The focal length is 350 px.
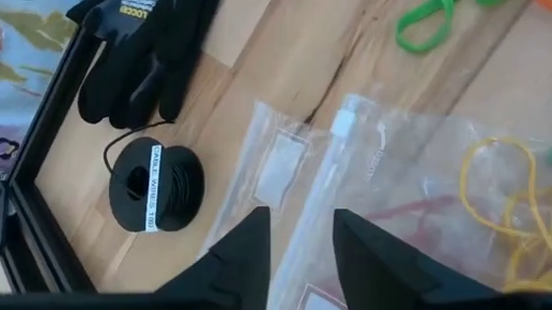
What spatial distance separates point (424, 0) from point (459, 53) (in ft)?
0.129

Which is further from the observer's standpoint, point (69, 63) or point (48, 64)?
point (48, 64)

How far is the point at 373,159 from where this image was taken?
19.5 cm

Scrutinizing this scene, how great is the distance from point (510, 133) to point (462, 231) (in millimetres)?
52

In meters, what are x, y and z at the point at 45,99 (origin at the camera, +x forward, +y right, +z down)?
(0.372, -0.249, -0.059)

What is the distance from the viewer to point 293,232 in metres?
0.211

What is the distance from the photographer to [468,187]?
0.554ft

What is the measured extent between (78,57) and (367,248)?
14.70 inches

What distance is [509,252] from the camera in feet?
0.508

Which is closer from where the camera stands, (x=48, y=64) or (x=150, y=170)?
(x=150, y=170)

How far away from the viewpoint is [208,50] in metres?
0.280

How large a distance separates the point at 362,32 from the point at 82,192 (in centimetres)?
29.5

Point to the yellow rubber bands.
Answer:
(530, 213)

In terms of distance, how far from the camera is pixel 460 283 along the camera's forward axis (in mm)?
61

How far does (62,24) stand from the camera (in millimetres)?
1025

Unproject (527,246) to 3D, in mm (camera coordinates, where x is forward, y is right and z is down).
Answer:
(152, 112, 41)

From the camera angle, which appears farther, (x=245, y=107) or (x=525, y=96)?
(x=245, y=107)

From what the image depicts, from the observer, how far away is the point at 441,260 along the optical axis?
168mm
